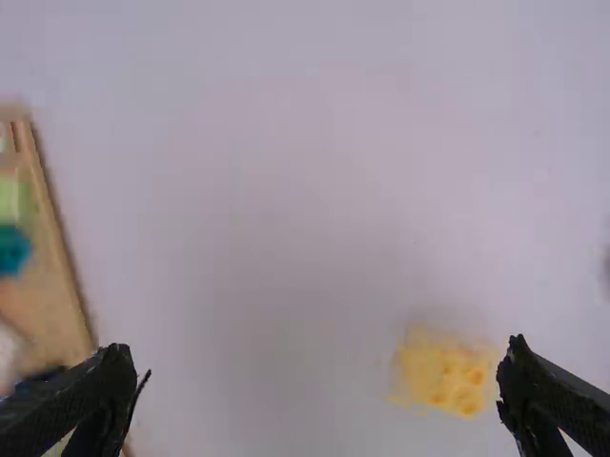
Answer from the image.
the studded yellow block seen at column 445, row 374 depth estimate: 19.8 centimeters
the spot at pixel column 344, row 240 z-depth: 23.1 centimeters
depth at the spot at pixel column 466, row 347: 21.4 centimeters
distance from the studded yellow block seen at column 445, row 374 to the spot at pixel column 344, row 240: 9.4 centimeters
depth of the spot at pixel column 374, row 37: 22.8 centimeters
